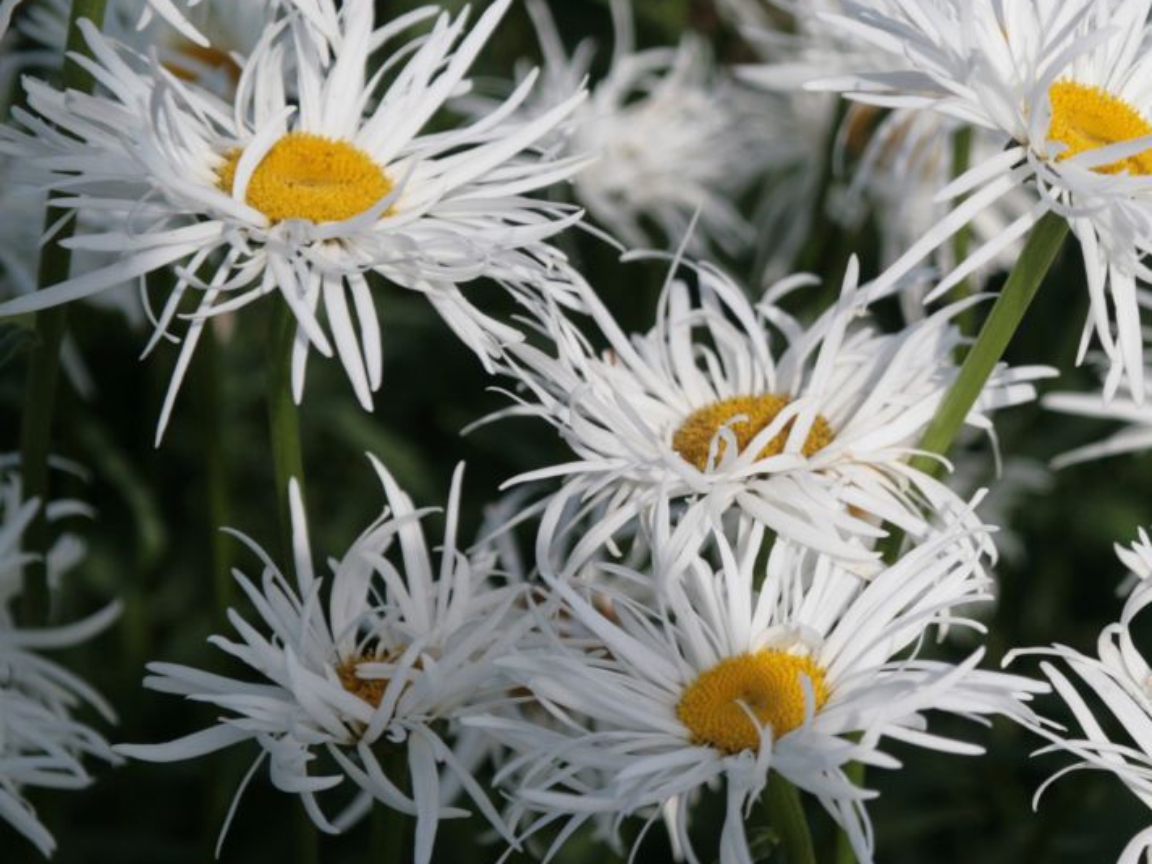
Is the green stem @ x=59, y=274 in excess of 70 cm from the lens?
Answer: no
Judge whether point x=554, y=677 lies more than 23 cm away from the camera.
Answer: yes
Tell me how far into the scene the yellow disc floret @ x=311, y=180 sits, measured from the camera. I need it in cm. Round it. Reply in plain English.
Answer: The yellow disc floret @ x=311, y=180 lies at roughly 45 cm from the camera.
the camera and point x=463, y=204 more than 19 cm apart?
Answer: yes
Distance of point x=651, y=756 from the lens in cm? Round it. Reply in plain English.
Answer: Along the camera's viewing axis, point x=651, y=756 is 40 cm out.
